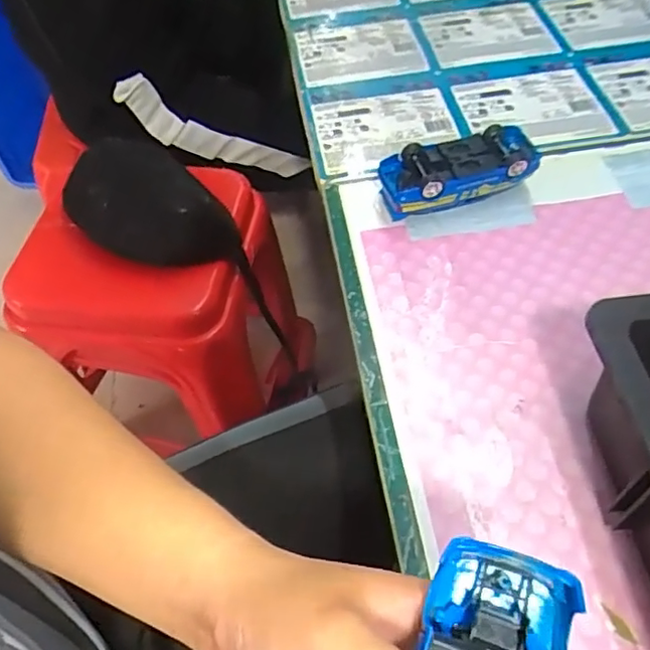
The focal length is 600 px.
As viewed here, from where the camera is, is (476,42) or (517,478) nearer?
(517,478)

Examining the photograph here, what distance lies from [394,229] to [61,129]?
799mm

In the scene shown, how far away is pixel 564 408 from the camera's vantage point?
1.345ft

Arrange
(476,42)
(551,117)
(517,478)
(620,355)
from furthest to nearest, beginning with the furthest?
(476,42), (551,117), (517,478), (620,355)

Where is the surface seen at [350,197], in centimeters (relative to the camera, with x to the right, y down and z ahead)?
(2.3, -11.5, 53.6)

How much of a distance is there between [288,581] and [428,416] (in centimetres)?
19.7

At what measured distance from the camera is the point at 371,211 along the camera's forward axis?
52.5cm

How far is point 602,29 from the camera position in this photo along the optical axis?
77.1 centimetres

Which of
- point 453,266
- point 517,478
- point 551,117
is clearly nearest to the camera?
point 517,478

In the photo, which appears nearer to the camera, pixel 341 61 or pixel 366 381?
pixel 366 381

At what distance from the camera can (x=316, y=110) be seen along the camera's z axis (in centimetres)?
61.8

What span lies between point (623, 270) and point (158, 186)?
1.694 ft

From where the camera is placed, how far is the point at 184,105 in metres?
1.10

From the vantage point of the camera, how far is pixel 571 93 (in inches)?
25.97

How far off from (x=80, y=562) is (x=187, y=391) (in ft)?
1.69

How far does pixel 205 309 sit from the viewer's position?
749 mm

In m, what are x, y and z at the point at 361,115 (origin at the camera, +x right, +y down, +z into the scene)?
(0.038, -0.215, 0.609)

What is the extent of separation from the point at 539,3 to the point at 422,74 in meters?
0.26

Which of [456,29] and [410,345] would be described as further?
[456,29]

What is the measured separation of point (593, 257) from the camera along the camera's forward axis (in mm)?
500

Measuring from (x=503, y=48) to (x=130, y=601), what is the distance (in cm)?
70.7

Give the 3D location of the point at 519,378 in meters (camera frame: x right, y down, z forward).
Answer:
(0.139, 0.039, 0.426)

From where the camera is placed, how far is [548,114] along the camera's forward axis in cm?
62.8
